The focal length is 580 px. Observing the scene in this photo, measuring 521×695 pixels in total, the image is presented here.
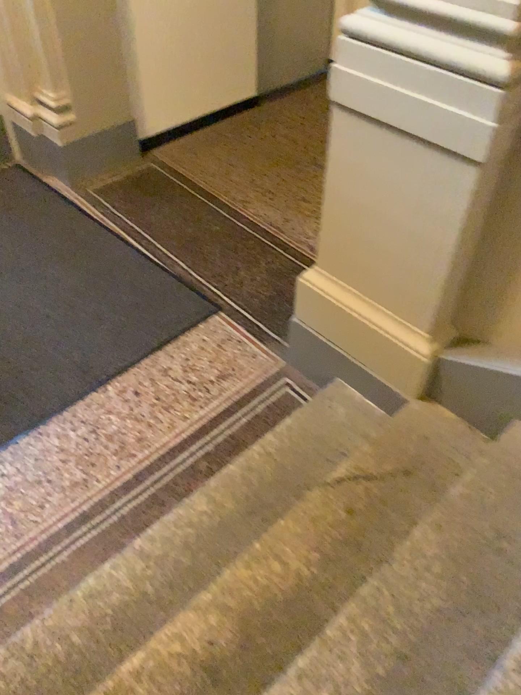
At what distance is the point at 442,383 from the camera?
2012 mm

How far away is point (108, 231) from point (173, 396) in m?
1.31

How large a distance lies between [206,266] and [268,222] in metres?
0.54

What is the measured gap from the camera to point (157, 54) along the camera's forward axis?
3645 mm

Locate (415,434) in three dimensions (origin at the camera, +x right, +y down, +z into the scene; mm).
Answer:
(537, 325, 1988)

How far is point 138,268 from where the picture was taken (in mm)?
3055

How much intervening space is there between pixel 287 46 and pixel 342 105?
3.30 metres

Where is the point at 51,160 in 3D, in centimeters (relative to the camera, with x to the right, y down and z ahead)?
(-129, -112, 359)

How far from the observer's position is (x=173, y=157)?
12.7 ft

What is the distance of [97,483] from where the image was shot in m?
2.15

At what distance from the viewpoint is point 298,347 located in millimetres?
2465

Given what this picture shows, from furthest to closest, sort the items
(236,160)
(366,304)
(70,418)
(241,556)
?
(236,160) > (70,418) > (366,304) > (241,556)

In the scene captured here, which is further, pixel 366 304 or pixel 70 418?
pixel 70 418

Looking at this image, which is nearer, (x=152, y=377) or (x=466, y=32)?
(x=466, y=32)

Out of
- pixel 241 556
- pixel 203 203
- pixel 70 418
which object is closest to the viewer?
pixel 241 556

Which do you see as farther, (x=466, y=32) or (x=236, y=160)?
(x=236, y=160)

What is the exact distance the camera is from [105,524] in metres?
2.04

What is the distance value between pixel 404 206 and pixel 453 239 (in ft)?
0.58

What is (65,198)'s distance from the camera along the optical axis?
3545 millimetres

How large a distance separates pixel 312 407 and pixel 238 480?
16.9 inches

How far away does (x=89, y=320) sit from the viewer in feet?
9.10

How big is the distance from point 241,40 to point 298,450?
10.8 feet

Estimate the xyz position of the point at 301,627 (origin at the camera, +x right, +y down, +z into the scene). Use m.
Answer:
(0.11, 0.76, 1.52)
